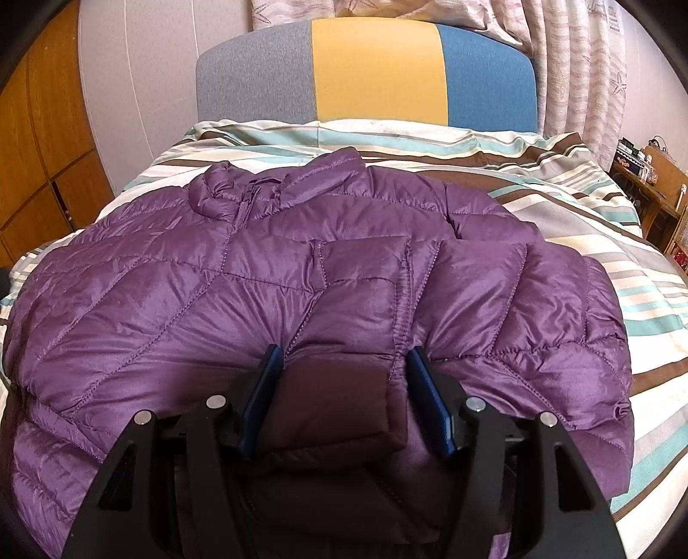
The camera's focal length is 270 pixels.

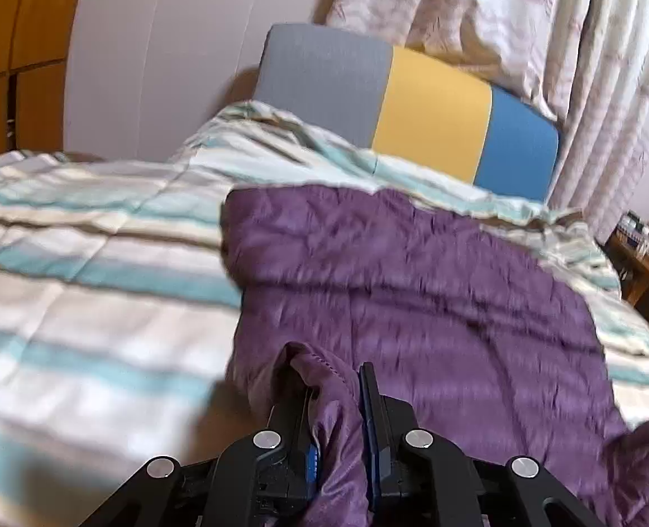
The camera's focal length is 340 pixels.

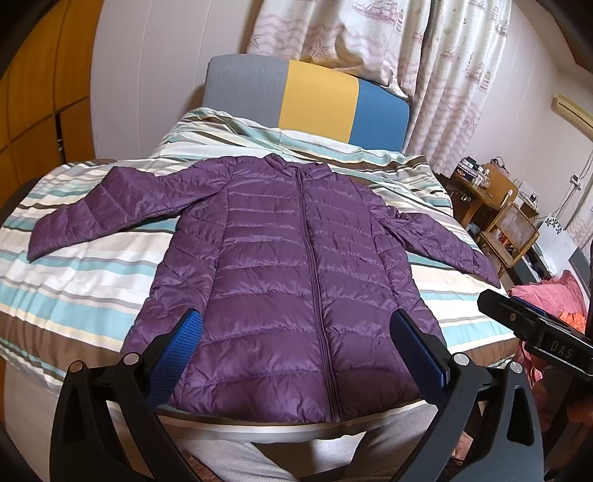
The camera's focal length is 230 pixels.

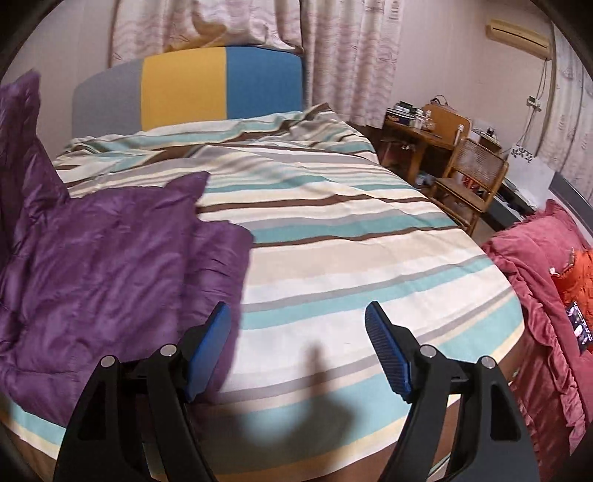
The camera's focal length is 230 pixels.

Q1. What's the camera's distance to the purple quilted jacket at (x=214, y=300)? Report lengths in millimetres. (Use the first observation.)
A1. The distance from the camera to the purple quilted jacket at (x=214, y=300) is 127mm.

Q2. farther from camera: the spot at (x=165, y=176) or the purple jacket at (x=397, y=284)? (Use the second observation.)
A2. Of the spot at (x=165, y=176) and the purple jacket at (x=397, y=284), the one farther from the camera is the spot at (x=165, y=176).

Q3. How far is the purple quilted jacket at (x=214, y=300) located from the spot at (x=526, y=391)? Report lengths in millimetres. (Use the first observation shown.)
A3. The segment joining the purple quilted jacket at (x=214, y=300) and the spot at (x=526, y=391) has a length of 154mm.

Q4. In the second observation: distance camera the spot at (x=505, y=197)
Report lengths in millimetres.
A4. The camera's distance to the spot at (x=505, y=197) comes out to 1107mm.

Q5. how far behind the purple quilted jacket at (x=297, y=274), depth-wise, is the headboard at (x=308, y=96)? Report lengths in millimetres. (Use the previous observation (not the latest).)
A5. How much farther the headboard at (x=308, y=96) is than the purple quilted jacket at (x=297, y=274) from the camera: 597mm.

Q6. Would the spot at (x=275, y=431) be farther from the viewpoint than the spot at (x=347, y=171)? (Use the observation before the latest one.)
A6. Nope

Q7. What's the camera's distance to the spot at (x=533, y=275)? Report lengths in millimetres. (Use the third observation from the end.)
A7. The camera is separated from the spot at (x=533, y=275) by 457mm.

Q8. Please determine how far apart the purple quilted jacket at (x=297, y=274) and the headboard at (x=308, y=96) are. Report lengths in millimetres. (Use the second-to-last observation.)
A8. A straight line from the purple quilted jacket at (x=297, y=274) to the headboard at (x=308, y=96) would be 975mm long.

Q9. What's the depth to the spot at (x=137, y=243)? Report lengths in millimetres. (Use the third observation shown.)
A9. The spot at (x=137, y=243) sits 317mm from the camera.

